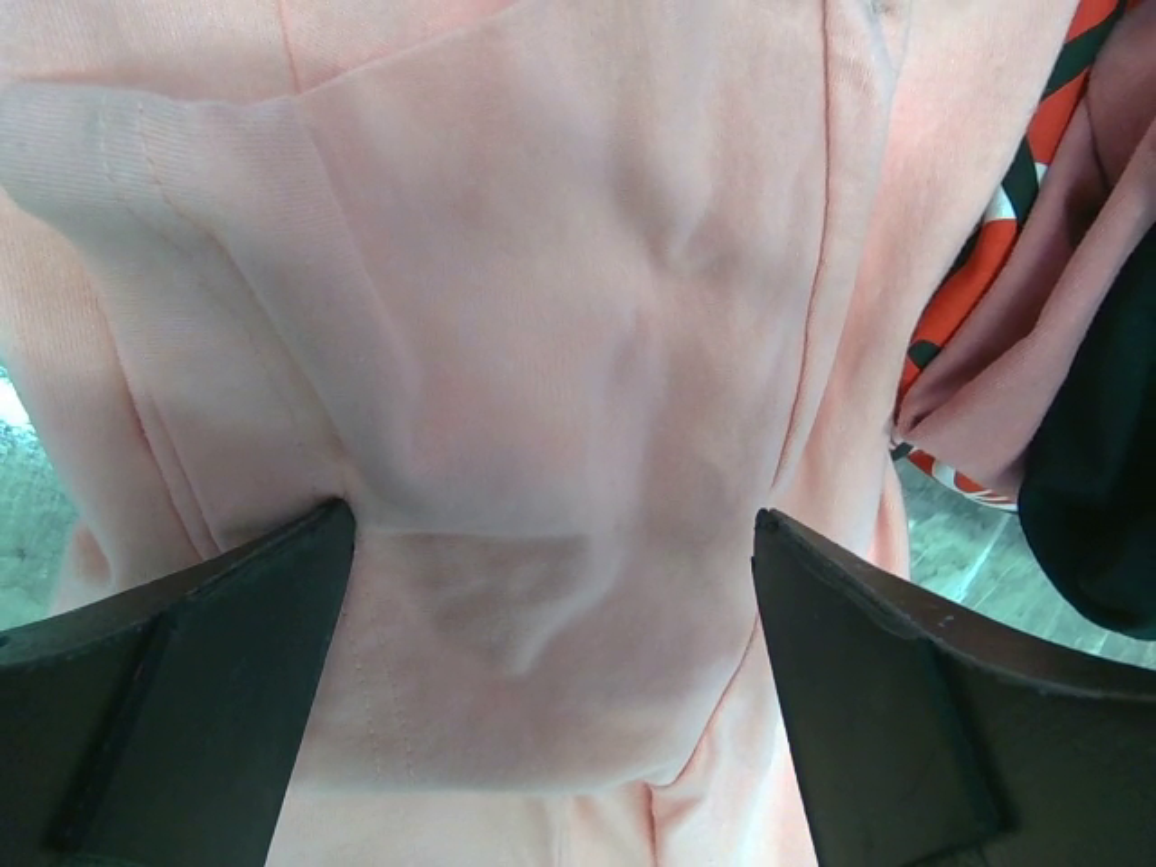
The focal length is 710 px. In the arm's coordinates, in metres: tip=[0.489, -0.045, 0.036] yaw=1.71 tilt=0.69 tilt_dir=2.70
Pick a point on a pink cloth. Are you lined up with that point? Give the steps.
Pink cloth: at (548, 280)
Going straight down, the gripper lands at: (546, 521)
Error right in the image ≈ 0.001 m
Error up in the image ≈ 0.050 m
Image right, in the arm's axes = (cos(yaw), sin(yaw)) = (cos(1.71), sin(1.71)) = (-0.139, 0.990)
Image up, in the arm's axes = (-sin(yaw), cos(yaw)) = (-0.990, -0.139)
Move = error right × image right + error up × image up = 0.001 × (-0.139, 0.990) + 0.050 × (-0.990, -0.139) = (-0.050, -0.006) m
Goal = tip + move = (0.489, -0.045) + (-0.050, -0.006) = (0.439, -0.051) m
Distance to move = √((-0.050)² + (-0.006)²) = 0.050 m
Lined up (within 0.02 m)? 0.050 ≥ 0.02, so no
